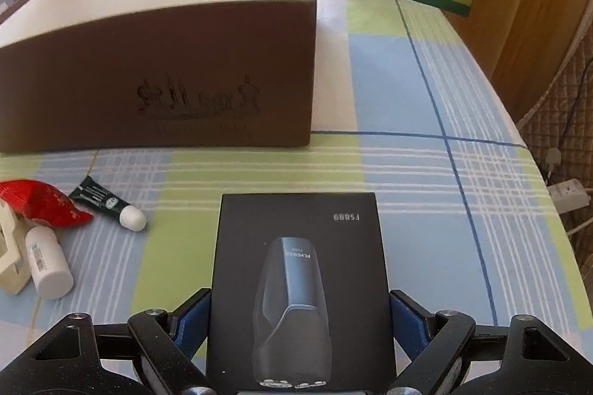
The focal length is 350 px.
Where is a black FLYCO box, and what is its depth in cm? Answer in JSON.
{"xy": [300, 304], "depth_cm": 11.5}
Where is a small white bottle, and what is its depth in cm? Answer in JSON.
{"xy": [48, 266], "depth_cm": 17.5}
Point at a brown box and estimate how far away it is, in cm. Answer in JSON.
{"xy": [189, 41], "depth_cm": 18.5}
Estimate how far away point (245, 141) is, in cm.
26.1
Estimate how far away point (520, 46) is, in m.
0.641
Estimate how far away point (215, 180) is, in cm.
24.9
